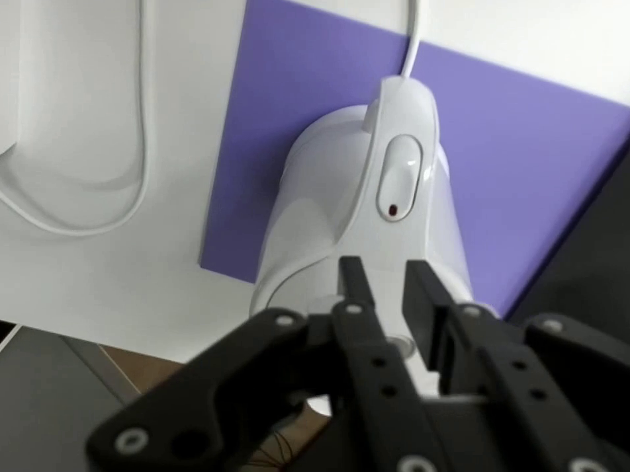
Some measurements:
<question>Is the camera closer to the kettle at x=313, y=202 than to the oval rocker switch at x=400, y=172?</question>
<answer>no</answer>
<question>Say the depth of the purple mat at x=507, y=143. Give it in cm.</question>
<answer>37.7cm</answer>
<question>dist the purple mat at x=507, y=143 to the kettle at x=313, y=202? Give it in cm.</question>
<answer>18.7cm</answer>
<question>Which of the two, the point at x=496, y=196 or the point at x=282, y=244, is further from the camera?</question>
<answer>the point at x=496, y=196</answer>
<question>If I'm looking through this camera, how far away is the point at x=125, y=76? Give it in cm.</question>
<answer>38.2cm</answer>
